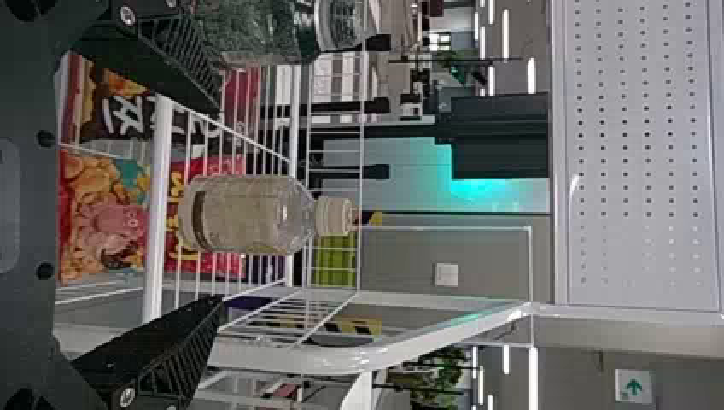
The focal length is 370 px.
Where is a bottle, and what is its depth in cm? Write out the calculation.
Position in the image: (250, 214)
Opposite edges: (265, 176), (265, 253)
Apparent size = 253 − 176 = 77 px
True size ≈ 5.8 cm
Distance from the camera = focal length × true size / apparent size = 370 × 5.8 / 77 = 27.9 cm
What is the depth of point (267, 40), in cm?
29.3
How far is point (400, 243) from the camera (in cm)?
214.6
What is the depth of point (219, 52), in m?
0.30
